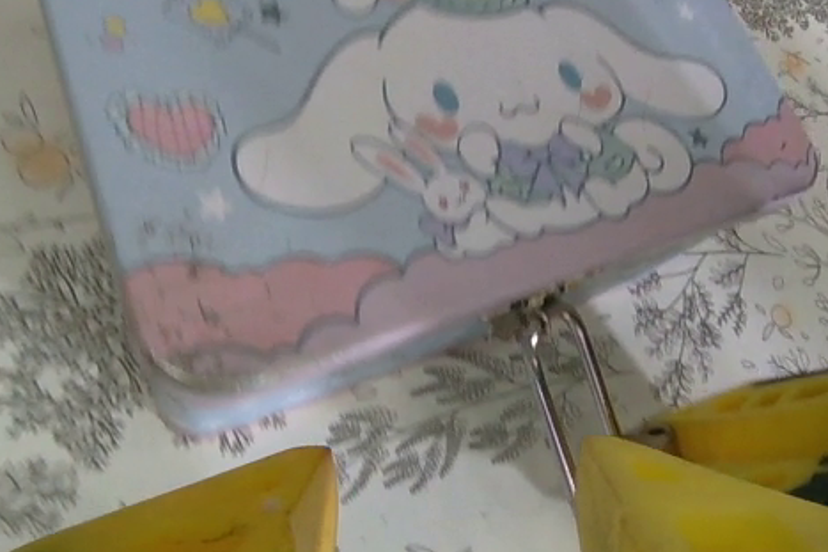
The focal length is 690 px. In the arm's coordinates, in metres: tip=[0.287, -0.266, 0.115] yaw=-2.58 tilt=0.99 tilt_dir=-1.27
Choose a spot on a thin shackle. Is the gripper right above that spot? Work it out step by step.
Thin shackle: pixel (554, 382)
Going straight down, the gripper lands at: (404, 496)
Gap right in the image: about 0.070 m
Gap up in the image: about 0.043 m
Image right, in the arm's axes = (cos(yaw), sin(yaw)) = (cos(-2.58), sin(-2.58)) = (-0.846, -0.533)
Image up, in the arm's axes = (-sin(yaw), cos(yaw)) = (0.533, -0.846)
Move = gap right * image right + gap up * image up = 0.070 * (-0.846, -0.533) + 0.043 * (0.533, -0.846) = (-0.036, -0.074) m
Goal = tip + move = (0.287, -0.266) + (-0.036, -0.074) = (0.251, -0.340) m
Length of the move = sqrt((-0.036)^2 + (-0.074)^2) = 0.082 m
Lined up (within 0.02 m)? 0.082 >= 0.02, so no
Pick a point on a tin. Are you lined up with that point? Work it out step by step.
Tin: pixel (385, 80)
Going straight down, the gripper lands at: (404, 496)
Gap right in the image: about -0.006 m
Gap up in the image: about 0.082 m
Image right, in the arm's axes = (cos(yaw), sin(yaw)) = (cos(-2.58), sin(-2.58)) = (-0.846, -0.533)
Image up, in the arm's axes = (-sin(yaw), cos(yaw)) = (0.533, -0.846)
Move = gap right * image right + gap up * image up = -0.006 * (-0.846, -0.533) + 0.082 * (0.533, -0.846) = (0.049, -0.066) m
Goal = tip + move = (0.287, -0.266) + (0.049, -0.066) = (0.336, -0.332) m
Length of the move = sqrt(0.049^2 + (-0.066)^2) = 0.082 m
Lined up (within 0.02 m)? 0.082 >= 0.02, so no
